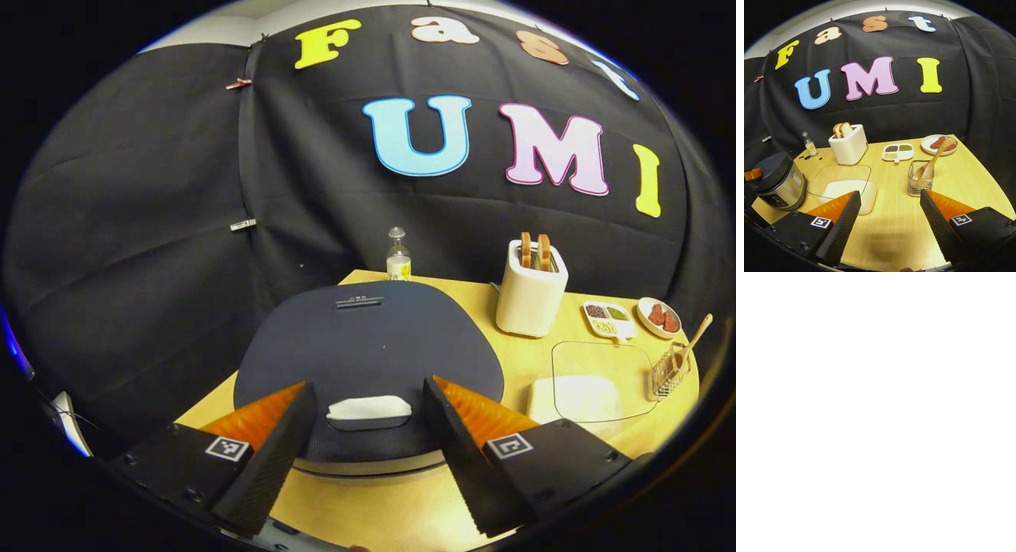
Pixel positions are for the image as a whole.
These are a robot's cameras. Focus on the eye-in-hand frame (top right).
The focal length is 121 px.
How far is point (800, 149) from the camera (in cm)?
90.5
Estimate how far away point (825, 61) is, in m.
0.63
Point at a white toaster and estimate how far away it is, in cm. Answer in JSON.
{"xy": [848, 145], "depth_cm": 54.5}
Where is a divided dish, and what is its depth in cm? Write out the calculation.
Position in the image: (898, 151)
Opposite edges: (882, 154), (913, 152)
Span in pixels = √((913 − 882)² + (154 − 152)²) = 31 px
Physical span ≈ 16.6 cm
Distance = focal length × physical span ÷ span in pixels = 121 × 16.6 ÷ 31 = 64.8 cm
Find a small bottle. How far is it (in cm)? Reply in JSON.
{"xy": [809, 143], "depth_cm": 68.7}
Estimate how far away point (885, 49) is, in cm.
61.9
